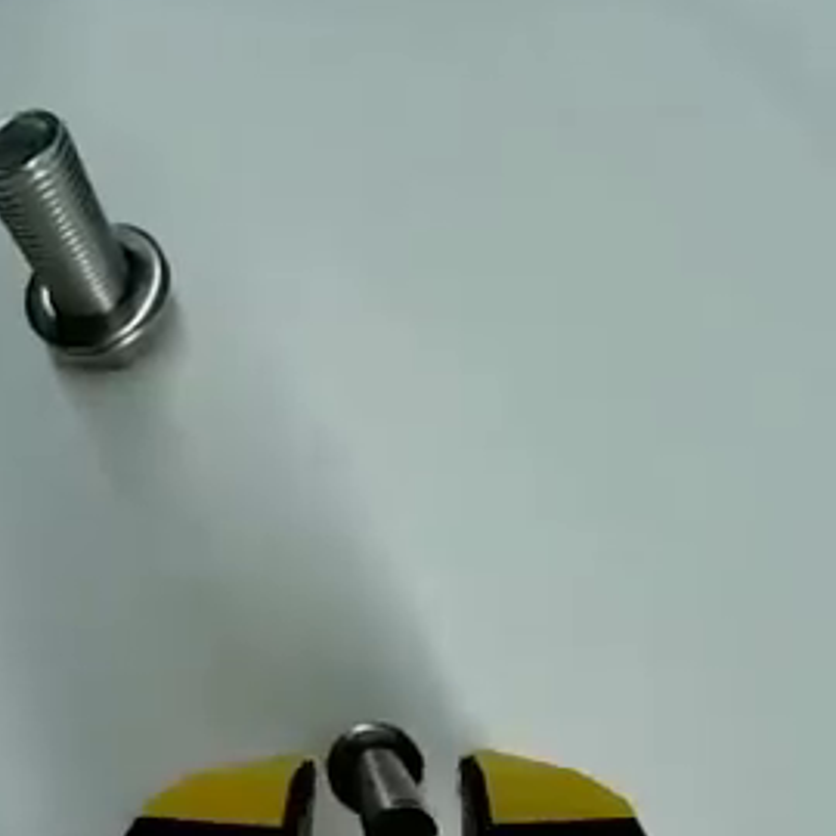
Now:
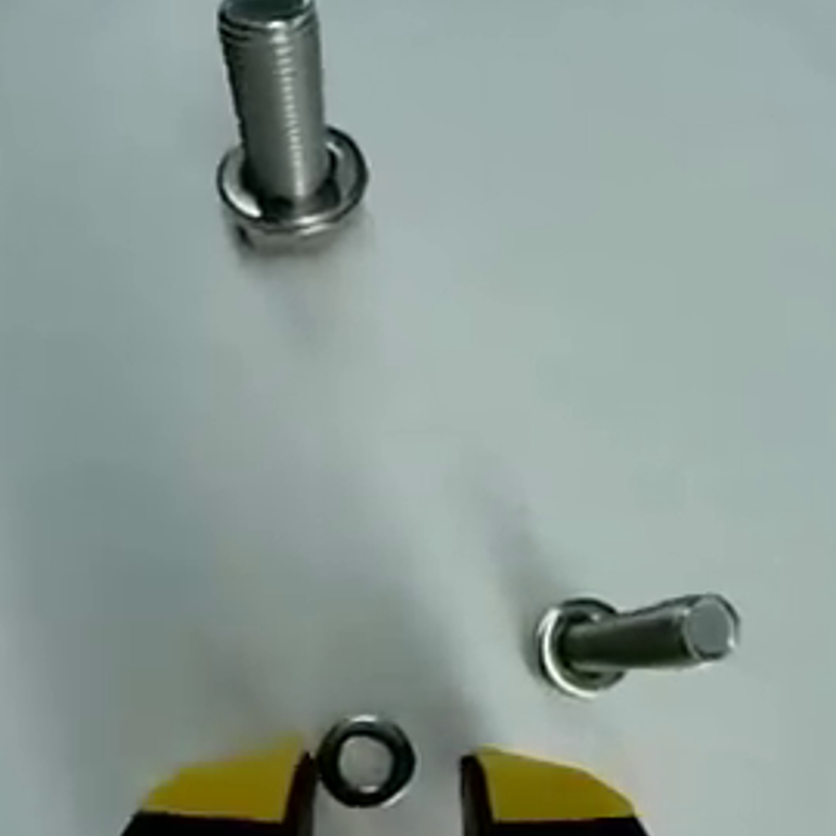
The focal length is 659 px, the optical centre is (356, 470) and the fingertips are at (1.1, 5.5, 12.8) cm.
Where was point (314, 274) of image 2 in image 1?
[129, 383]
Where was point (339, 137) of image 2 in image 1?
[141, 236]
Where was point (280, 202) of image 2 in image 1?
[86, 320]
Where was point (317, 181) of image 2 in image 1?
[118, 293]
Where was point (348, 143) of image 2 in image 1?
[149, 242]
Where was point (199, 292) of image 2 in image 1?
[25, 409]
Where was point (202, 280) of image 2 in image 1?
[34, 391]
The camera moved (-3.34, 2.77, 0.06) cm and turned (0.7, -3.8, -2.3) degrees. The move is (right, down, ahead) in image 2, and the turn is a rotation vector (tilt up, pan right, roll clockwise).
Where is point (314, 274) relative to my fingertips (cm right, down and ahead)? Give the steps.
Same point in image 1: (129, 383)
Lens distortion: small
Without the rotation = (129, 383) rotated by (-0.7, 3.8, 2.3) degrees = (181, 385)
Parallax in x = 181 - 314 = -133 px
Pixels from centre = 181 - 356 = -175 px
Depth = (focal length · move right - pixels from centre · move ahead) / parallax = (659 · (-3.34) - (-175) · 0.06) / (-133) = (-2201.06 - (-10.5)) / (-133) = -2190.56 / (-133) = 16.5 cm
Right of the camera ≈ -1.1 cm
Down from the camera ≈ -5.1 cm
From the fingertips = (right, down, depth) - fingertips = (-1.1, -5.1, 16.5) - (1.1, 5.5, 12.8) = (-2.2, -10.6, 3.7) cm
Is that point where the fingertips would close? no
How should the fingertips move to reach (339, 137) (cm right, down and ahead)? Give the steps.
Same point in image 1: (141, 236)
Lens distortion: too large to triangulate
Depth ≈ 15.0 cm
Right of the camera ≈ -0.4 cm
Down from the camera ≈ -8.3 cm
From the fingertips = (right, down, depth) - fingertips = (-0.4, -8.3, 15.0) - (1.1, 5.5, 12.8) = (-1.5, -13.8, 2.2) cm
Is that point where the fingertips would close? no
